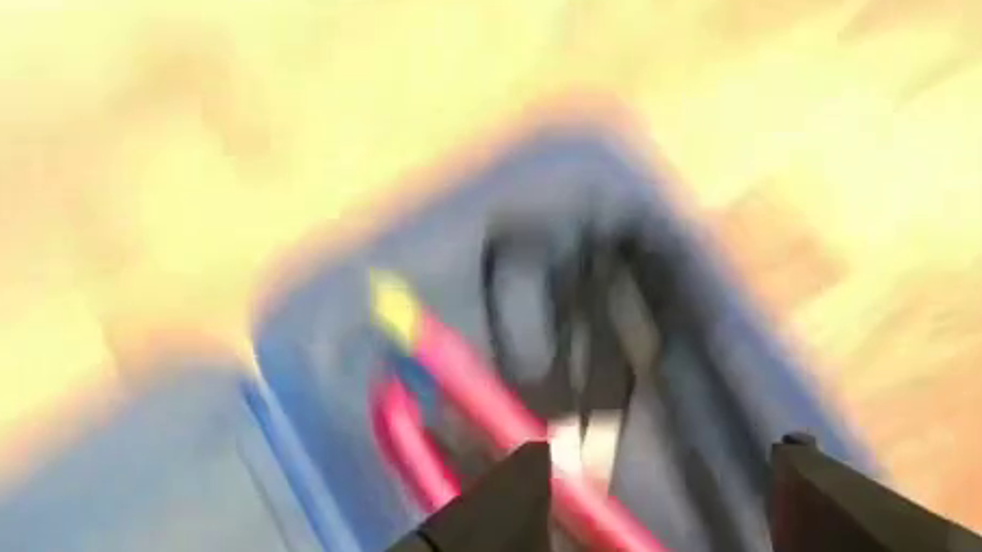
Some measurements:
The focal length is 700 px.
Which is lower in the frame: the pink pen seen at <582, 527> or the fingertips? the pink pen seen at <582, 527>
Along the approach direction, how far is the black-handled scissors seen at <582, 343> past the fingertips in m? 0.119
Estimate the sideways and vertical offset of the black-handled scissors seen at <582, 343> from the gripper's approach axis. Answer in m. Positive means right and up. -0.012, -0.024
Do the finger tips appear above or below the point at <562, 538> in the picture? above
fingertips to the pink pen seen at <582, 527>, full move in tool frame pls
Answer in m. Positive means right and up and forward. -0.012, -0.073, 0.087
